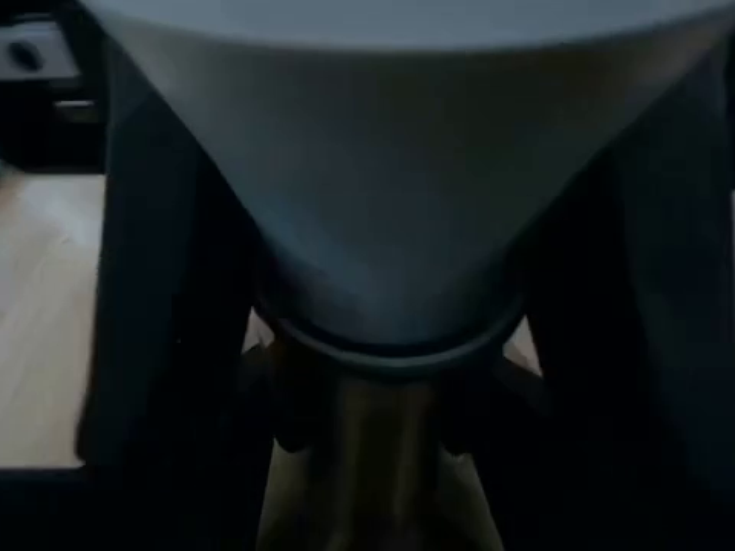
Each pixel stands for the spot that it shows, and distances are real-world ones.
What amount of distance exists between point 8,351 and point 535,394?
191 millimetres

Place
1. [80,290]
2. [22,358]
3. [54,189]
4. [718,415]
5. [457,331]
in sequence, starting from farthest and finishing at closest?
[54,189] → [80,290] → [22,358] → [457,331] → [718,415]

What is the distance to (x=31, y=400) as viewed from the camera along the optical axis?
0.16 metres

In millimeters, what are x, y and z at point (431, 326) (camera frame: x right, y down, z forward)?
(8, 7, 67)

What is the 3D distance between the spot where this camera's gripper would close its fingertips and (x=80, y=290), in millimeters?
157

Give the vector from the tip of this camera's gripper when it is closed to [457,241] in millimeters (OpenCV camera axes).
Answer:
(9, -24, -56)

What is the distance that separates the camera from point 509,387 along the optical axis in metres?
0.09

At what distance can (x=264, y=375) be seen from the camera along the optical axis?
0.284 ft

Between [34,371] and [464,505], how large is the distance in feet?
0.51

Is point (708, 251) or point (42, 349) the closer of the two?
point (708, 251)

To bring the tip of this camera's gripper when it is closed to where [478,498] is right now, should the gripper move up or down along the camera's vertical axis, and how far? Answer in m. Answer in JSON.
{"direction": "down", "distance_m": 0.031}

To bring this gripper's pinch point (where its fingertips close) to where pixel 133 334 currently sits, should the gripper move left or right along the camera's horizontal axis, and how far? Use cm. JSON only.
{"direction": "left", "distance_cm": 2.3}

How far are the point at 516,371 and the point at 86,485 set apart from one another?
0.248 feet

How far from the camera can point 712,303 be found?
4.7cm

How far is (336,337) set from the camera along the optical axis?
7.1 centimetres

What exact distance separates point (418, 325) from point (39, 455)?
0.464ft

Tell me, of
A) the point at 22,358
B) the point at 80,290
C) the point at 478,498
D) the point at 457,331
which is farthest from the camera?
the point at 80,290

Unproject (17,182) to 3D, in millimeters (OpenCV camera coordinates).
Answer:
(-216, -57, 287)

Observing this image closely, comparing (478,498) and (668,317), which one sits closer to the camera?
(668,317)

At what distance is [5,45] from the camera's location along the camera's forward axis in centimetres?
8.6

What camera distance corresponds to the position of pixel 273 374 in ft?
0.30

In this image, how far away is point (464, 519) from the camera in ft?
0.37

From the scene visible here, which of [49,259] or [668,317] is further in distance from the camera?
[49,259]

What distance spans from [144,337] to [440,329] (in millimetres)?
38

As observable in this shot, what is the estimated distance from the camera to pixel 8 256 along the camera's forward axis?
0.23m

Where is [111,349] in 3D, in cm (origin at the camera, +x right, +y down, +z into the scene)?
(-2.6, 0.7, 4.7)

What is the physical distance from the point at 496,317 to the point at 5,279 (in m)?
0.23
